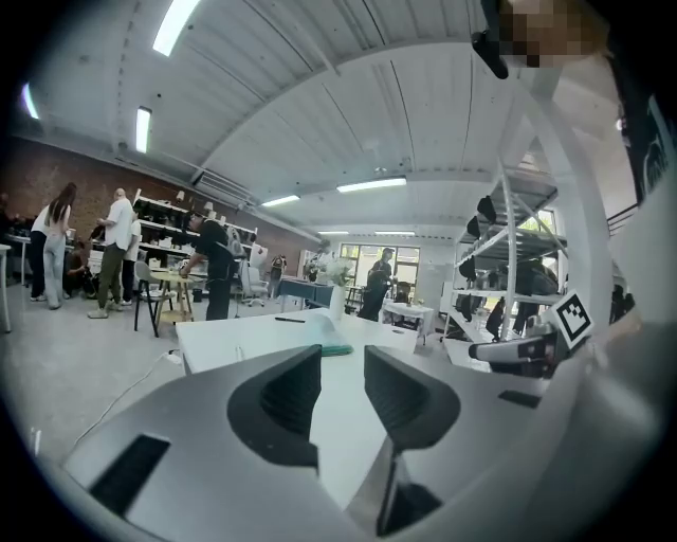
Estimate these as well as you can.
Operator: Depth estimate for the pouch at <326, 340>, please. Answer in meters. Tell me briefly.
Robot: The depth of the pouch at <326, 340> is 0.448 meters.
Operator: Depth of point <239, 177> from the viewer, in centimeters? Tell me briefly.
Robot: Point <239, 177> is at a depth of 298.9 centimeters.
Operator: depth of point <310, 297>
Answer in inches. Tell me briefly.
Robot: The distance from the camera to point <310, 297> is 94.1 inches.
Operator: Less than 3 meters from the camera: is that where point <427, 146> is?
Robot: yes
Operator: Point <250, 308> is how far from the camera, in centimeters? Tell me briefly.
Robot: In this image, the depth of point <250, 308> is roughly 313.9 centimeters.
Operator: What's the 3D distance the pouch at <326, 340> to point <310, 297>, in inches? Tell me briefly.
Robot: The Euclidean distance from the pouch at <326, 340> to point <310, 297> measures 78.9 inches.
